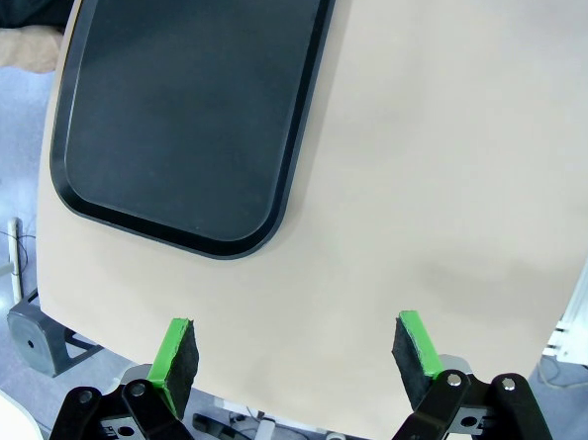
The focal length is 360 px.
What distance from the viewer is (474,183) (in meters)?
0.280

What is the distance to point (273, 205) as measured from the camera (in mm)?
306

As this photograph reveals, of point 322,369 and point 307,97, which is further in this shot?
point 322,369

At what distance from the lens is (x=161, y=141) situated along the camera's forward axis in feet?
1.024

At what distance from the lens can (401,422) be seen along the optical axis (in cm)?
33.7

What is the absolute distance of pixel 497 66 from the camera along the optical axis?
256mm

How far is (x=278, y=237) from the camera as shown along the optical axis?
1.035 feet

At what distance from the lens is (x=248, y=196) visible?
0.309 m

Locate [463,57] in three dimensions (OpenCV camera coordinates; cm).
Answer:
(14.4, -13.9, 26.0)

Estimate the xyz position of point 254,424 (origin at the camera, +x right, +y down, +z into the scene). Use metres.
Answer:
(-0.176, 0.917, 1.422)

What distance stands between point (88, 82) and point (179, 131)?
127 mm

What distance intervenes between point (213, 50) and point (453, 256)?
0.280m

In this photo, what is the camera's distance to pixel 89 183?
333 millimetres

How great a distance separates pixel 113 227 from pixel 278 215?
180mm

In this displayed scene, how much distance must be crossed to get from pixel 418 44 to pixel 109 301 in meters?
0.405

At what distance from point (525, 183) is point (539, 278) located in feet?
0.308

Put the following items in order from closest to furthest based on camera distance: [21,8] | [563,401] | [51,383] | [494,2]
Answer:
1. [494,2]
2. [21,8]
3. [563,401]
4. [51,383]

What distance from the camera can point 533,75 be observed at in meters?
0.251

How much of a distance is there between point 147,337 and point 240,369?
11.1 cm

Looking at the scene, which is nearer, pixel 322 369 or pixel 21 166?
pixel 322 369

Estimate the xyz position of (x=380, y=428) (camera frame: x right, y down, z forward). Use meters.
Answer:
(0.096, 0.230, 0.342)

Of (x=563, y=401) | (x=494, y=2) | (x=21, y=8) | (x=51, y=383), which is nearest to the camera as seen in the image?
(x=494, y=2)

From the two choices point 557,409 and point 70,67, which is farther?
point 557,409
